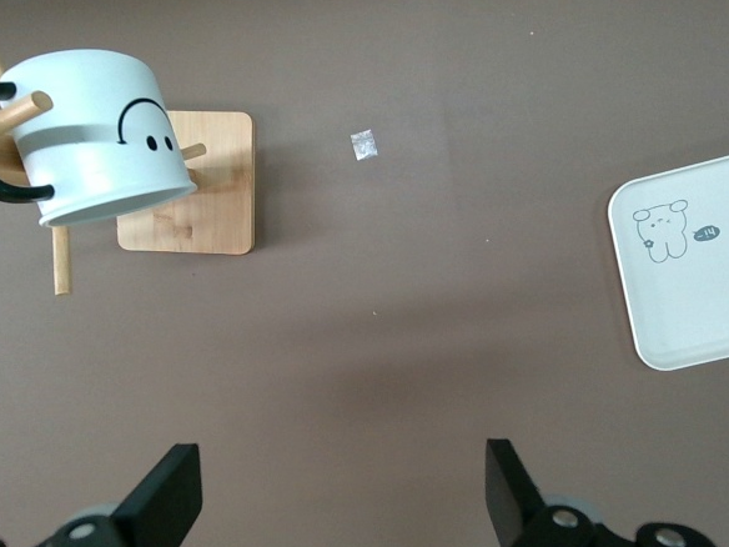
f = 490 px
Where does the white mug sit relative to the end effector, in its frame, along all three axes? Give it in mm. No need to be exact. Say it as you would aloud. One hundred forty-five millimetres to the left, one hundred sixteen millimetres up and one hundred eighteen millimetres forward.
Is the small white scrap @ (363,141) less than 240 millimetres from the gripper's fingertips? No.
